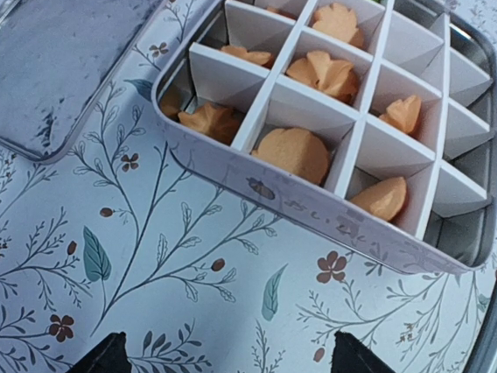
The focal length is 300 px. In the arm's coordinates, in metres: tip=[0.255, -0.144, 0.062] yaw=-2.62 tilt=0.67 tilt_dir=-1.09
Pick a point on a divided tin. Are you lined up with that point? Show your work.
Divided tin: pixel (421, 51)
Where the gripper would land if it went straight down: (227, 320)
Gap right in the image ~ 0.131 m
Gap up in the image ~ 0.161 m
Image right, in the arm's axes = (cos(yaw), sin(yaw)) = (cos(-2.62), sin(-2.62)) = (-0.867, -0.498)
Image up, in the arm's axes = (-sin(yaw), cos(yaw)) = (0.498, -0.867)
Move = gap right * image right + gap up * image up = 0.131 * (-0.867, -0.498) + 0.161 * (0.498, -0.867) = (-0.033, -0.205) m
New position = tip + move = (0.255, -0.144) + (-0.033, -0.205) = (0.222, -0.349) m
Length of the move = sqrt((-0.033)**2 + (-0.205)**2) = 0.208 m
Lined up (within 0.02 m)? 0.208 >= 0.02, so no
